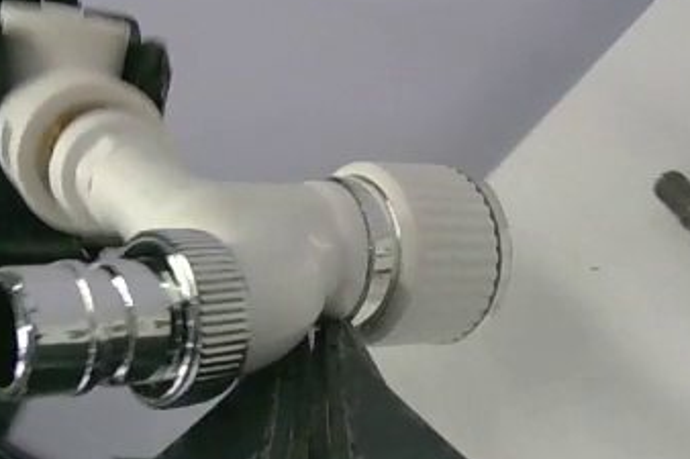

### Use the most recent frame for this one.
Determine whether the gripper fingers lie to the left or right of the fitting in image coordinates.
right

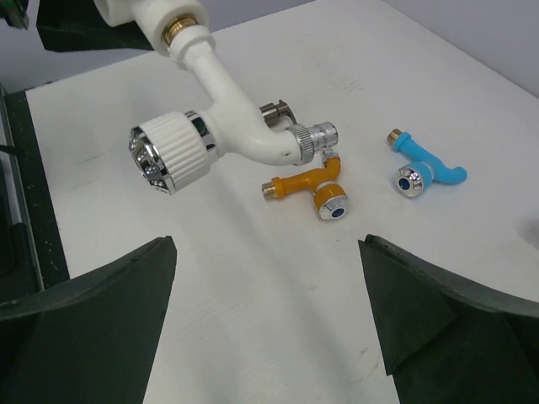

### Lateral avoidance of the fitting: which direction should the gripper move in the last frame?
left

